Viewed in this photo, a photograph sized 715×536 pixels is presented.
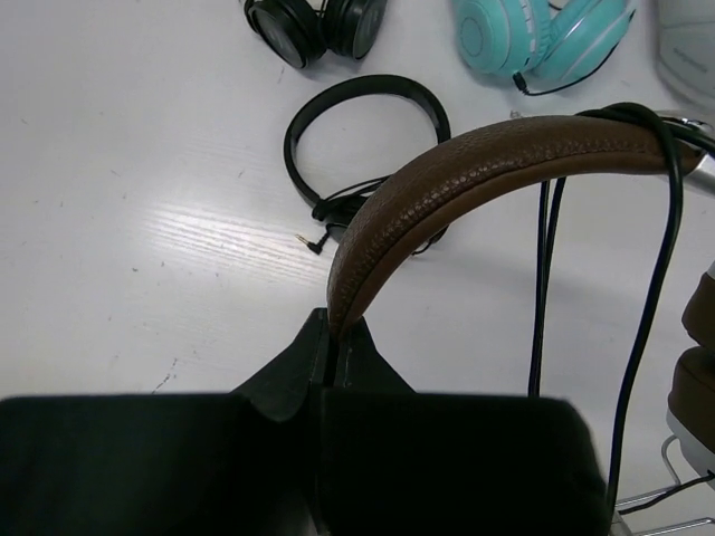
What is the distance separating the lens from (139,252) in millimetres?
403

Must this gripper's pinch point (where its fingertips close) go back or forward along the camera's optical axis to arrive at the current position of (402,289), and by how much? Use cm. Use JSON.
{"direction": "forward", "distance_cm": 26.6}

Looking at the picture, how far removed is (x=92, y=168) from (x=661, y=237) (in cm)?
55.3

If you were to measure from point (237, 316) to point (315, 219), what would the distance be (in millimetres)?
116

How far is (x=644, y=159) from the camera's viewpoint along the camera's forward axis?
3.92 inches

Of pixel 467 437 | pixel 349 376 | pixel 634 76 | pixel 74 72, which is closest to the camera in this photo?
pixel 467 437

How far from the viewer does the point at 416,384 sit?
16.29 inches

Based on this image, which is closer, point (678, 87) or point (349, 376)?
point (349, 376)

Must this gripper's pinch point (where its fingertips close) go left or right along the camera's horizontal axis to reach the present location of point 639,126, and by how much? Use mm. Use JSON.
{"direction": "right", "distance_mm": 72}

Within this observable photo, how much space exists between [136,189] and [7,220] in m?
0.12

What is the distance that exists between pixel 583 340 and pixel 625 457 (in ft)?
0.40

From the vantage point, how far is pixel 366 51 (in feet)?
1.38

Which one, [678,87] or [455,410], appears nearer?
[455,410]

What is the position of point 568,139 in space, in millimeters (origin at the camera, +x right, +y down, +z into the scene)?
(47, -30, 98)

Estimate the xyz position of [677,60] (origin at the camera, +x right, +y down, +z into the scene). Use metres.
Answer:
(0.296, -0.196, 0.402)

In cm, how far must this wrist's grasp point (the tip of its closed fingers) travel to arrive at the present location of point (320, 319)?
1.9

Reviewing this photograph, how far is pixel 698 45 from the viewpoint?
0.38m

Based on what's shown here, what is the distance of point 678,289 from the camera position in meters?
0.43

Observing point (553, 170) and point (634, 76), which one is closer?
point (553, 170)

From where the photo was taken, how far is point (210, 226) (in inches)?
16.03

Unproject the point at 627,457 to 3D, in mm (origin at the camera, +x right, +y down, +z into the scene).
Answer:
(263, 181, 423)

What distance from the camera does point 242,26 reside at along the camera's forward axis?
415mm

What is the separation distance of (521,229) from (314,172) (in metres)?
0.21

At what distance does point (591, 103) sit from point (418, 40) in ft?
0.60

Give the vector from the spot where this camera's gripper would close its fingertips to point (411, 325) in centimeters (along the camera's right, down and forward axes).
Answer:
(5.7, 3.4, 26.6)

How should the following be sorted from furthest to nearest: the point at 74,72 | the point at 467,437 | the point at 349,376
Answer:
the point at 74,72, the point at 349,376, the point at 467,437

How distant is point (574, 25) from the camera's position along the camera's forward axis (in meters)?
0.36
